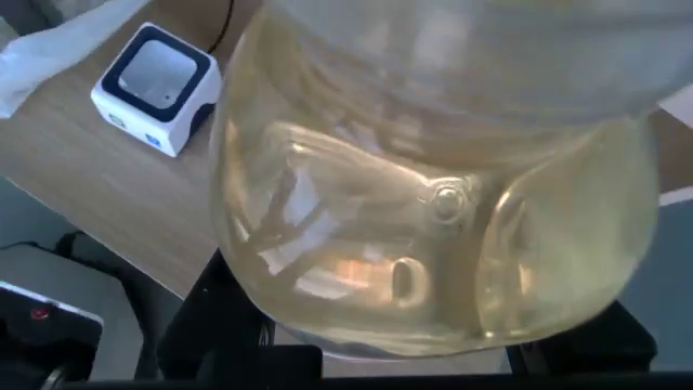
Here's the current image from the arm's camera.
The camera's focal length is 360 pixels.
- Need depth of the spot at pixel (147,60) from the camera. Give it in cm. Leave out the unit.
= 39.8
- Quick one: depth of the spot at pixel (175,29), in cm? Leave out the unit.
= 48.1
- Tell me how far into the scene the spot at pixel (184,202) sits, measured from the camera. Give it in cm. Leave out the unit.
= 41.7
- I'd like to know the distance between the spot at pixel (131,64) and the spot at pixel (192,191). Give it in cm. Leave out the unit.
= 15.6
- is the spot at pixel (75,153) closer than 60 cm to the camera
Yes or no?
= Yes.
